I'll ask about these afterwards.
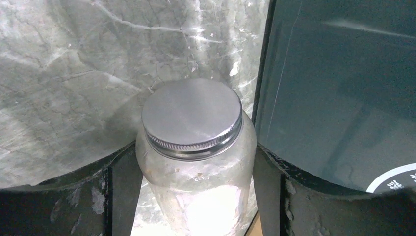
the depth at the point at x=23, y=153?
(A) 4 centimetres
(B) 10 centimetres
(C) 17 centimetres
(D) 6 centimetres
B

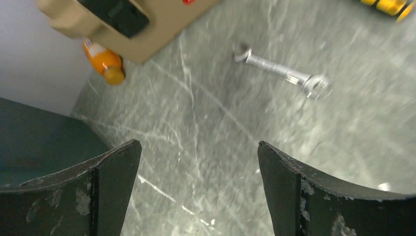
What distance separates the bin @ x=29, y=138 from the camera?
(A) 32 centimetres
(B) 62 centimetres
A

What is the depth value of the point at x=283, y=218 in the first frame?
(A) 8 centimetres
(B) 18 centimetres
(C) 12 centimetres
A

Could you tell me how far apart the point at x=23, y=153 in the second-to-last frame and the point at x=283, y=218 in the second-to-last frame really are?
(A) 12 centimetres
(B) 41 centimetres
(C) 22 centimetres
A

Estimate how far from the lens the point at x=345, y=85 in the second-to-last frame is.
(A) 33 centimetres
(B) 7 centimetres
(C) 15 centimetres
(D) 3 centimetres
C

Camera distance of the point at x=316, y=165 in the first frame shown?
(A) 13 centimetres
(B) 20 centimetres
B

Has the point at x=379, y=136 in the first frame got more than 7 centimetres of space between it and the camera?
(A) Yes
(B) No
A

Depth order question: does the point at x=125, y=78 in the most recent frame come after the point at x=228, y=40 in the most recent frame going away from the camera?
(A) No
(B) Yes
B

